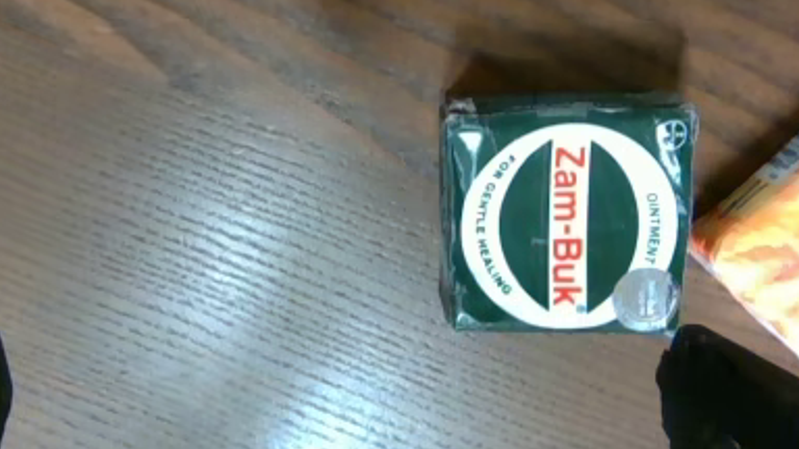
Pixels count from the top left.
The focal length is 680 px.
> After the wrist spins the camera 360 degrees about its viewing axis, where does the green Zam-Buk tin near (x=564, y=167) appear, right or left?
Right
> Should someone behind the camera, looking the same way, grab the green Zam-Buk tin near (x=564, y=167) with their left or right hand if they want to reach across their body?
Left
